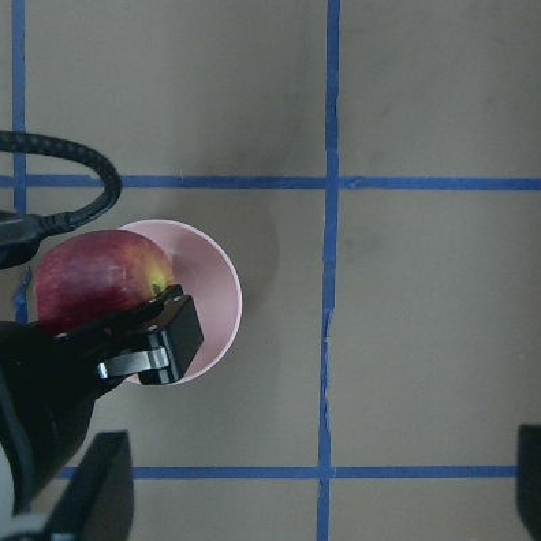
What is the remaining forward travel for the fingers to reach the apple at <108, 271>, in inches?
Roughly 7.4 inches ahead of the tips.
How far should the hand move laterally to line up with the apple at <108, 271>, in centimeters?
It's 10.4 centimeters left.
